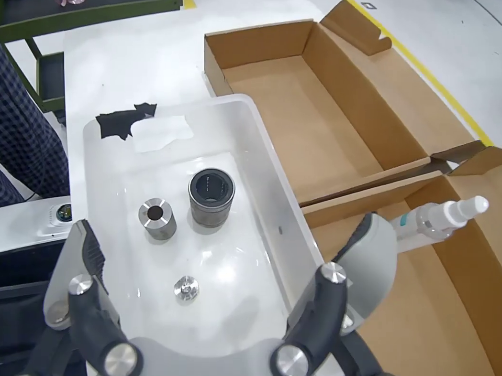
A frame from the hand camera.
Any idea how wide the stud at [185, 288] is, in mm? No need to be exact.

26 mm

Could you estimate how far the stud at [185, 288] is from the camera, in mm? No need to be exact.

246 mm

